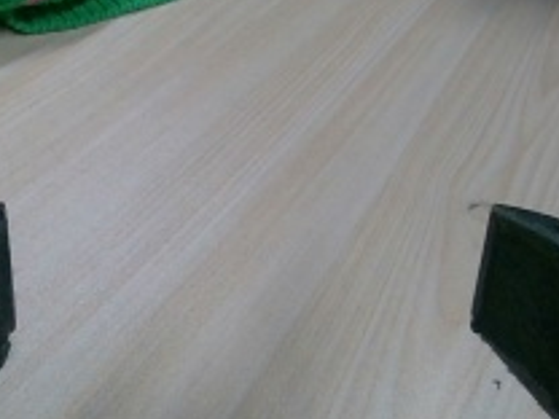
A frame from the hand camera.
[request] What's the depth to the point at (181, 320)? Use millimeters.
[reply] Approx. 149 mm
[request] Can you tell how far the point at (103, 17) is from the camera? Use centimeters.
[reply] Approx. 21.4 cm
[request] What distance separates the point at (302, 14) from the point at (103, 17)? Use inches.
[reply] Approx. 3.6 in
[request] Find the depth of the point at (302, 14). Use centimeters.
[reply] Approx. 26.2 cm
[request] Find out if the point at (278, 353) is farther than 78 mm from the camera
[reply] Yes
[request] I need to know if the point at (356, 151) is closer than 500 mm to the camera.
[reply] Yes
